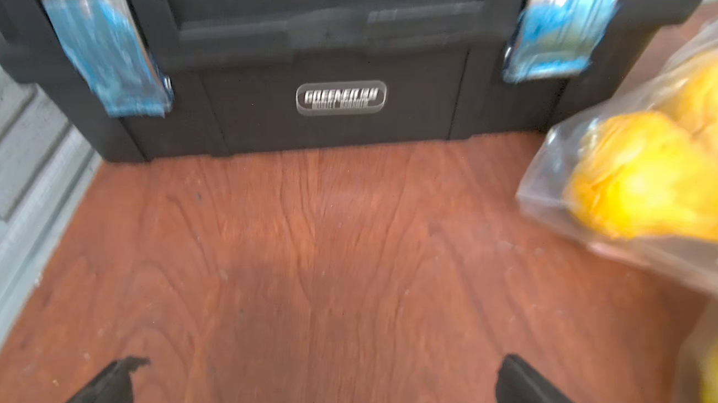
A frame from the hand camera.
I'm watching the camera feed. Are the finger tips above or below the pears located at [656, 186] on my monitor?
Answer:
below
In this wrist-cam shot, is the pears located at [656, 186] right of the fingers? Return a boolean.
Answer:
true
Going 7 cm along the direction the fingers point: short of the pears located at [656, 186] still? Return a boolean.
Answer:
true
